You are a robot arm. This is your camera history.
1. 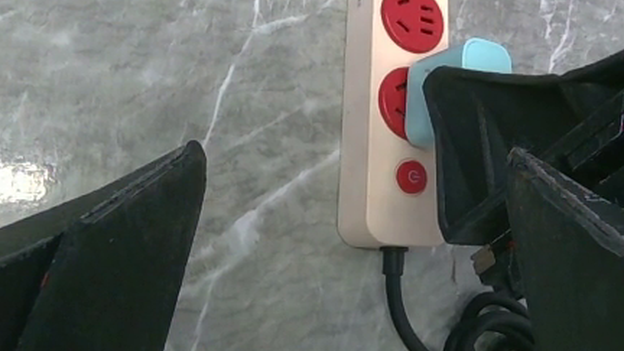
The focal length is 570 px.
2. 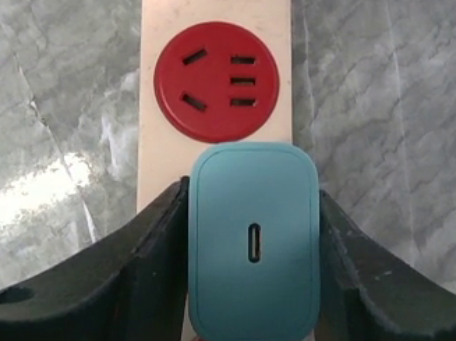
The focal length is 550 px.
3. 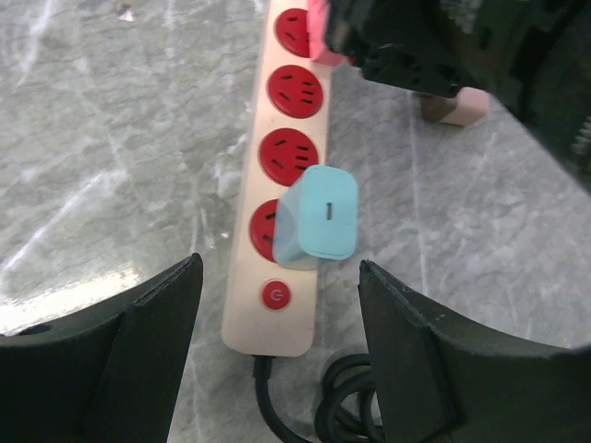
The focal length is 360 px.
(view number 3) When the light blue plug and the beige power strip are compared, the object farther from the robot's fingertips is the beige power strip.
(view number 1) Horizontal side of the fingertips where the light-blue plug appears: right
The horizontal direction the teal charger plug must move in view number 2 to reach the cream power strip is left.
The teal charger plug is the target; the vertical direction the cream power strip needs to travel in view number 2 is down.
